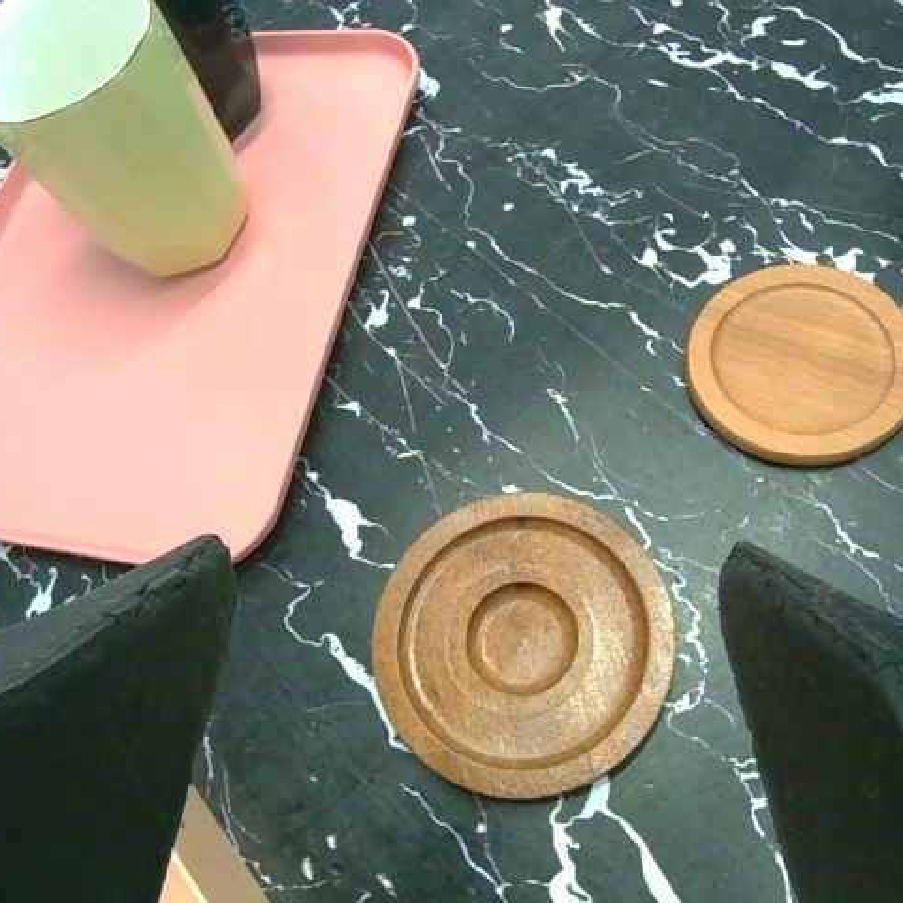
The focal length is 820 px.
Prompt: Between the yellow-green cup and the image centre, which has the smaller pixel x-coordinate, the object or the centre?
Response: The object.

Prompt: Hit the yellow-green cup from its left side, as seen in the image: would it move toward the picture's middle?
Response: Yes.

